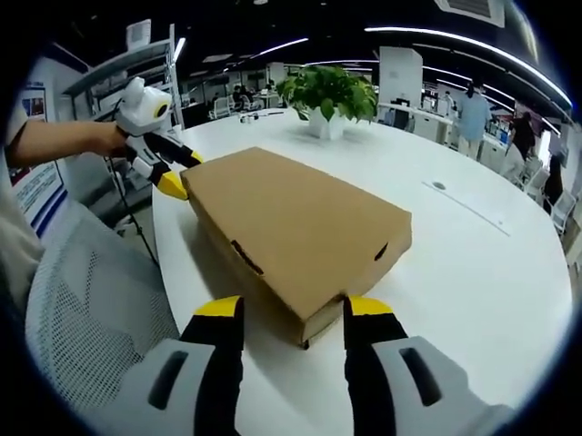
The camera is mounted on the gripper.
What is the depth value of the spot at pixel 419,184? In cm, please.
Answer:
39.8 cm
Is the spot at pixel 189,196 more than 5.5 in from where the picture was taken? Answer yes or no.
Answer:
Yes
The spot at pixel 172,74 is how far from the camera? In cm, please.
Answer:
129.0 cm
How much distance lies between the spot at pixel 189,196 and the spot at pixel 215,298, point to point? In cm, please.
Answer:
13.4 cm
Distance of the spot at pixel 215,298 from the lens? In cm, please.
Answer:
20.6 cm
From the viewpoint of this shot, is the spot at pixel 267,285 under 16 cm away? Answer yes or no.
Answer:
Yes
